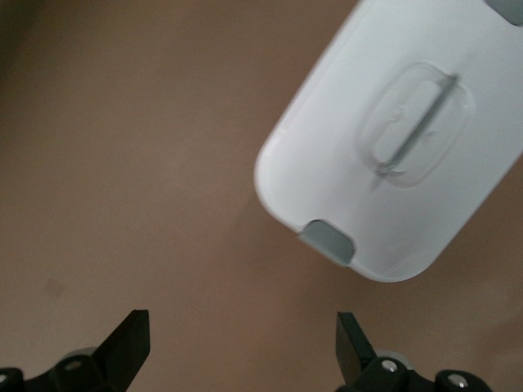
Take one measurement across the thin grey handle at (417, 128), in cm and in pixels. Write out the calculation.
Physical size ≈ 13.4 cm
Edge pixels: (382, 174), (458, 75)
Apparent size = √((458 - 382)² + (174 - 75)²) = 125 px
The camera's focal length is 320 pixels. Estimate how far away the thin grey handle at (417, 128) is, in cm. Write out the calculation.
Distance from the camera = focal length × physical size / apparent size = 320 × 13.4 / 125 = 34.3 cm
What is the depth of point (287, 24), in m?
0.453
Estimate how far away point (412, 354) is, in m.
0.552
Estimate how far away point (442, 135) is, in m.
0.352
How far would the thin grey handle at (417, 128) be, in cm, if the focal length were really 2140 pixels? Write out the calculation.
Distance from the camera = focal length × physical size / apparent size = 2140 × 13.4 / 125 = 229.4 cm
